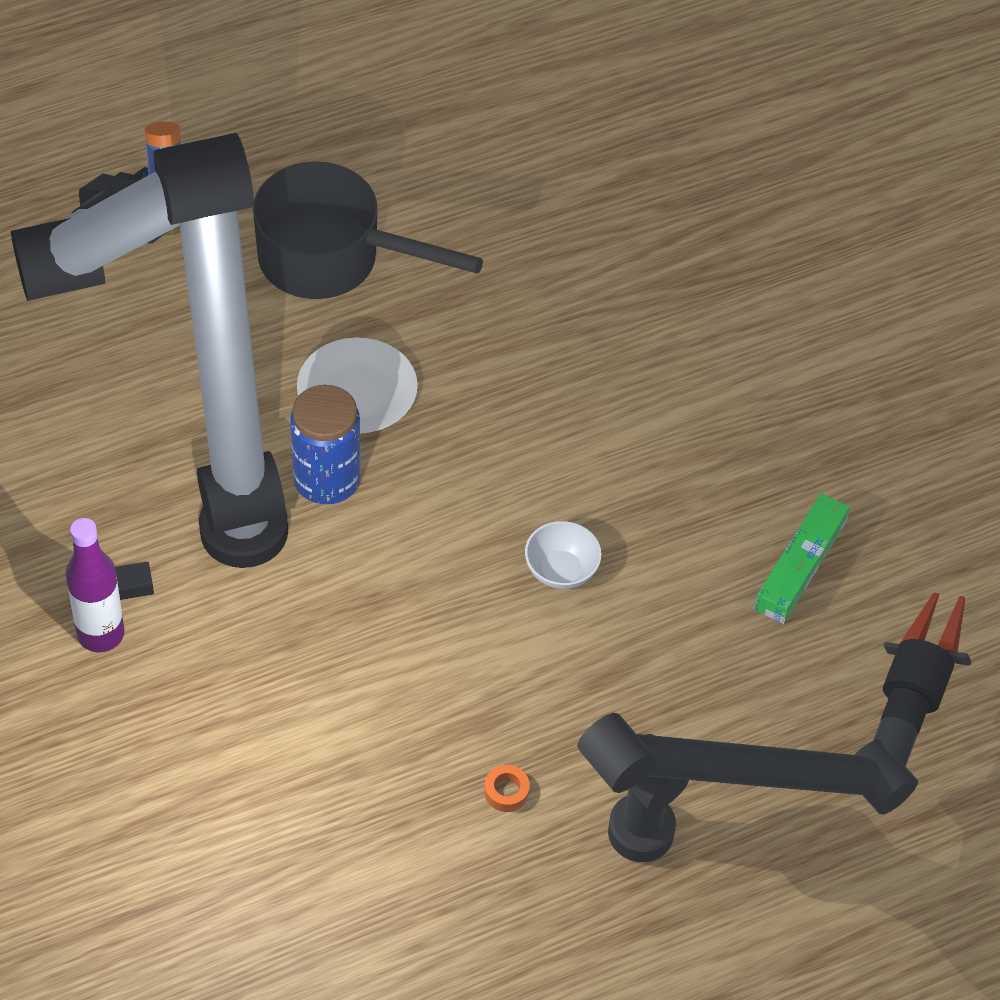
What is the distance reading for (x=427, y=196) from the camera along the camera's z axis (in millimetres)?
3710

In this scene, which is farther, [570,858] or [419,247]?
[419,247]

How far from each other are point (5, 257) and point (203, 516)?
1.790 feet

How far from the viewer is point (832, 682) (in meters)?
3.274

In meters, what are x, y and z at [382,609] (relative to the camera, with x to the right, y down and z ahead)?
(-0.149, 0.139, 3.311)

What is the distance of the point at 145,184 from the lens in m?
2.942

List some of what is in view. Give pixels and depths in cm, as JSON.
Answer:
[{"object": "bowl", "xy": [562, 554], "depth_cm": 336.4}, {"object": "bottle", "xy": [93, 591], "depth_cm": 314.6}]

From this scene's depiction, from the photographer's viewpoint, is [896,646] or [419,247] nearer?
[896,646]

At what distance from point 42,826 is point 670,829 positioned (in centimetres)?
74.9

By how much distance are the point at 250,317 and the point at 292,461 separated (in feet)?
0.939

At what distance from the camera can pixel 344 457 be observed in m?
3.321

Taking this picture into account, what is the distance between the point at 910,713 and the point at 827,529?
339 millimetres

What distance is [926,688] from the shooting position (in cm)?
311.7

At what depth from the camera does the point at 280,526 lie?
3336 mm

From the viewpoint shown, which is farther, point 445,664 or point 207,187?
point 445,664

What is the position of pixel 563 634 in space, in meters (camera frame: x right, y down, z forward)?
(0.080, 0.170, 3.300)

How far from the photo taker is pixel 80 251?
3.024 metres

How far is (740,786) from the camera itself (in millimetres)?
3185
